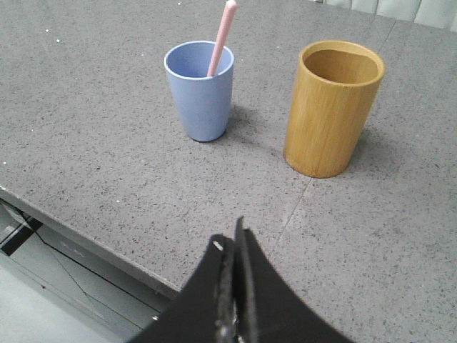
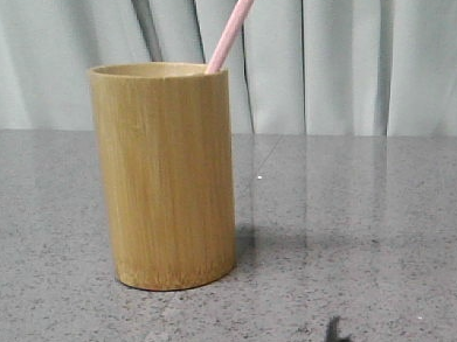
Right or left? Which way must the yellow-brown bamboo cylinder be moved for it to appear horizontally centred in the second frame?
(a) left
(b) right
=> b
